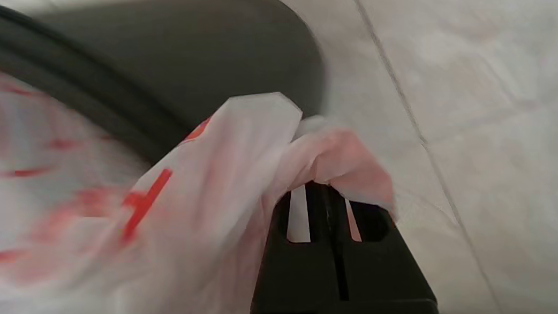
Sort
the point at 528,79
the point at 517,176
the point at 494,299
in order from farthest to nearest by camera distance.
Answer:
the point at 494,299 → the point at 517,176 → the point at 528,79

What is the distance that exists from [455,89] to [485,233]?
18.6 cm

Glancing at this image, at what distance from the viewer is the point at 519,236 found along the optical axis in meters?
0.380

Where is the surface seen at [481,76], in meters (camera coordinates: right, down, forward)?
(0.180, -0.071, 0.298)

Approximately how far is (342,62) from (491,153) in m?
0.174

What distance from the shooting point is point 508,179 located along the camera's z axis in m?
0.344

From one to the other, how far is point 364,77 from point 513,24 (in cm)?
12.8

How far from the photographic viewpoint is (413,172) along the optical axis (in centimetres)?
37.2

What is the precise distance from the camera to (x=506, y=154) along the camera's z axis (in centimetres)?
33.0

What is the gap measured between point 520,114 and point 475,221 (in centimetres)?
13.7

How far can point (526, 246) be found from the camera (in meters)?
0.385

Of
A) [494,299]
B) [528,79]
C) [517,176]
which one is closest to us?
[528,79]

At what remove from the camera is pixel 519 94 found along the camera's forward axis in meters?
0.296

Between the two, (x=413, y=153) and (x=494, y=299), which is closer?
(x=413, y=153)

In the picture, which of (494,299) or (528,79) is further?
(494,299)

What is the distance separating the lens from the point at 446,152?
0.348m

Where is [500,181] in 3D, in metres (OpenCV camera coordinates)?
(0.230, 0.025, 0.348)

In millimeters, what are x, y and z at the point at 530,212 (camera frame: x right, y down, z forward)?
(270, 60, 359)

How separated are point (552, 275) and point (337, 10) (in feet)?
1.305

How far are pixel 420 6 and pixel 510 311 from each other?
0.419m

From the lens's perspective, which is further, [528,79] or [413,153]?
[413,153]

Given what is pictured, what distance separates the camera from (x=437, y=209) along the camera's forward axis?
389 mm

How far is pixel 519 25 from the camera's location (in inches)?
10.52
